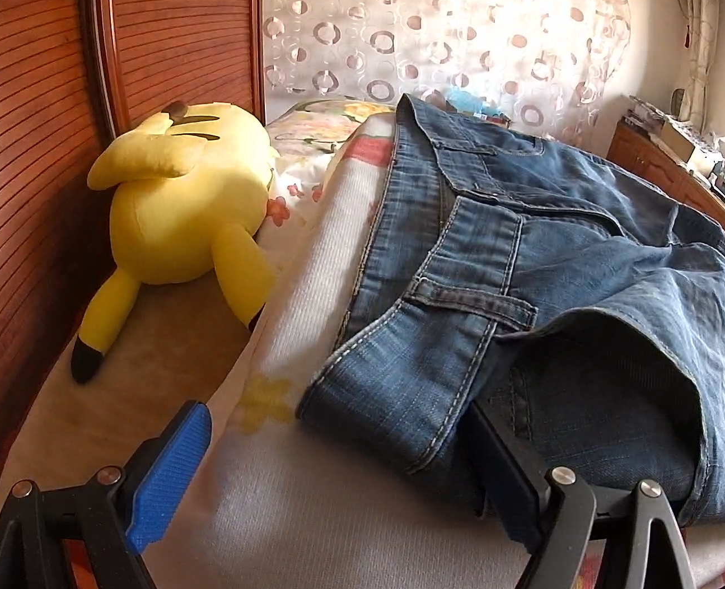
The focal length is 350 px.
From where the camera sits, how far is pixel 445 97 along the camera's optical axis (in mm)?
1666

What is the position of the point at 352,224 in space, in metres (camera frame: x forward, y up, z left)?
(0.183, 0.037, 0.005)

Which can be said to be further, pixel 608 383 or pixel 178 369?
pixel 178 369

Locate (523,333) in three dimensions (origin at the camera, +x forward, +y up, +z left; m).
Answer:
(0.119, -0.014, -0.060)

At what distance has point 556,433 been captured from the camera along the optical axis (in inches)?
3.96

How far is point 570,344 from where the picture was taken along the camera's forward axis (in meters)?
0.116

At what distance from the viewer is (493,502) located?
78 millimetres

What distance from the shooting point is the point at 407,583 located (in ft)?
0.245

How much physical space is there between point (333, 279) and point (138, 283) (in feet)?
1.110

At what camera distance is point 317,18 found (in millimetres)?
1412

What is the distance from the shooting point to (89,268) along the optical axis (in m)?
0.447

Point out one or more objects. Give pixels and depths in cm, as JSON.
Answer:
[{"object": "blue jeans", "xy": [556, 253], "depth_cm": 16.1}, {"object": "yellow plush toy", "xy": [186, 208], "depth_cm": 32.9}, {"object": "white flowered blanket", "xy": [321, 510], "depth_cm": 8.9}]

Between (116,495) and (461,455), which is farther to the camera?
(461,455)

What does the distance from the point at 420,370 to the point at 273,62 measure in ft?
6.809

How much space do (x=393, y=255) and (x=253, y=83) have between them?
3.523 ft

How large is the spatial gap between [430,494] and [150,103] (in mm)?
712

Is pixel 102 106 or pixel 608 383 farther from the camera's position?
pixel 102 106

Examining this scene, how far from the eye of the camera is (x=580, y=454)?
0.092 metres
